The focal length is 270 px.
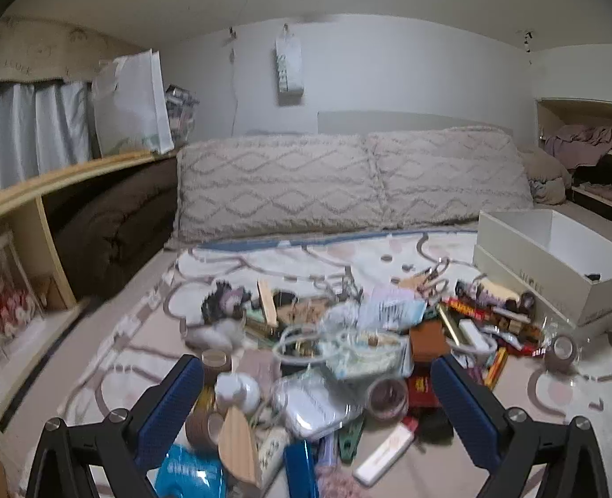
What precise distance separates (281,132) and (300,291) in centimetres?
101.6

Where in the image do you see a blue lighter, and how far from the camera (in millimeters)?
(302,481), 153 millimeters

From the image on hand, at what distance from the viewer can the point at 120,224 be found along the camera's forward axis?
19.85 inches

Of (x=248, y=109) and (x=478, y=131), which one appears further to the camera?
(x=248, y=109)

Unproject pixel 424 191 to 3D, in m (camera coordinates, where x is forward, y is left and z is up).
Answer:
(0.820, -0.384, 0.196)

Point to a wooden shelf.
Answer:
(28, 229)

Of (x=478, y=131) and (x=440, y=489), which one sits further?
(x=478, y=131)

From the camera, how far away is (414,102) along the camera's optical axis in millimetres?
1163

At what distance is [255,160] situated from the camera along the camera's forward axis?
0.810 meters

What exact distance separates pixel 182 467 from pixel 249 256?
463mm

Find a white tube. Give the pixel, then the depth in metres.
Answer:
(387,452), 0.181 metres

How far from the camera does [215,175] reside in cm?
78.4

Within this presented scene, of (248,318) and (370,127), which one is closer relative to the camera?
(248,318)

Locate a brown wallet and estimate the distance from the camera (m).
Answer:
(427,341), 0.266 m

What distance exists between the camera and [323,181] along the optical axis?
80.8cm

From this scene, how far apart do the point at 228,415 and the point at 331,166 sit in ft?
2.483

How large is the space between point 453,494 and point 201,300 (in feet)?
1.481

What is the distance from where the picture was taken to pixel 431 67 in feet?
3.538

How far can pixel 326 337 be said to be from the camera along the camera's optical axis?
304mm

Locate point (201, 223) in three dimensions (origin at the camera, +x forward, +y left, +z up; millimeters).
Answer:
(746, 301, 78)

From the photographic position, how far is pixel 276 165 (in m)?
0.810
